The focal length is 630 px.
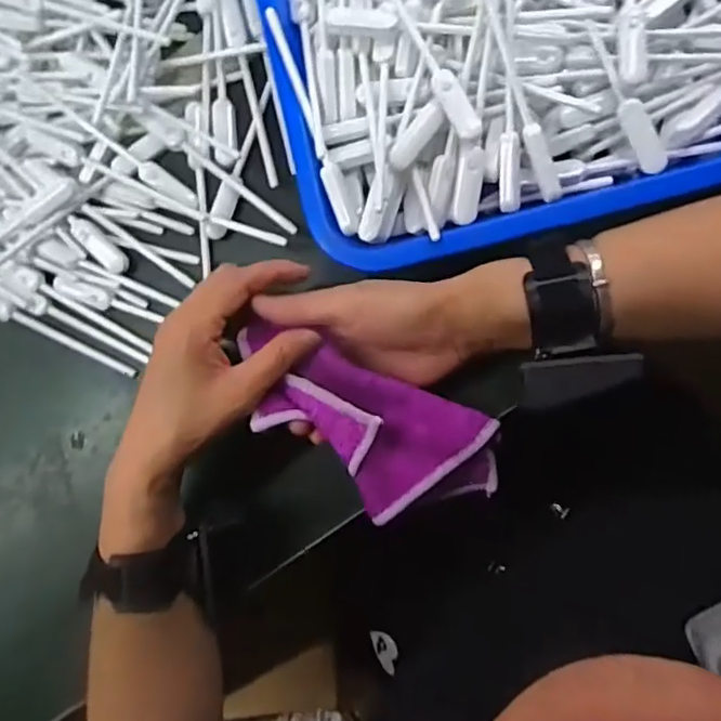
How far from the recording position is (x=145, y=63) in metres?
0.42

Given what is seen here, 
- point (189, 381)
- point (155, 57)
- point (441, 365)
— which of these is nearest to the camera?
point (189, 381)

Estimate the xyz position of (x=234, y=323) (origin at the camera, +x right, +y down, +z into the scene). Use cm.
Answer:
(-7.5, -2.2, 37.4)

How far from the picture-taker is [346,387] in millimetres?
380

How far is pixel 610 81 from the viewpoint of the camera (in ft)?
1.19

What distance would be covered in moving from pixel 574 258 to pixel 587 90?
105mm

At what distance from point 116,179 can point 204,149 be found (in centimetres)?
6.4

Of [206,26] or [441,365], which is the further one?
[206,26]

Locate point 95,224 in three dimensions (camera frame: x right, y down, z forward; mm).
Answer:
(-183, -94, 434)

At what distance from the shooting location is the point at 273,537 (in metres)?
0.42

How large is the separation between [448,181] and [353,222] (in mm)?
62

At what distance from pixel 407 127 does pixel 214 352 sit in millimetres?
175

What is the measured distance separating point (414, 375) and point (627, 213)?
0.507 feet

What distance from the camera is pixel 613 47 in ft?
1.18

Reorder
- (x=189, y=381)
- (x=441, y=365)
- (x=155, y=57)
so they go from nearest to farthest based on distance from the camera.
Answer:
(x=189, y=381) → (x=441, y=365) → (x=155, y=57)

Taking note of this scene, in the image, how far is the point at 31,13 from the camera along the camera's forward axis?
0.43 m

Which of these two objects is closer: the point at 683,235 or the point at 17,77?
the point at 683,235

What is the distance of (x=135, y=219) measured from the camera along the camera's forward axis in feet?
1.44

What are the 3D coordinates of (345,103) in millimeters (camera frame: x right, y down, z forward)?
(-9, -160, 391)

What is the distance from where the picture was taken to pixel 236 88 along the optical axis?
0.43m

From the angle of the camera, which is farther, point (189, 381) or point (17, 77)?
point (17, 77)

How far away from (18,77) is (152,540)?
325 mm

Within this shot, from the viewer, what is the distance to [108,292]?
17.30 inches
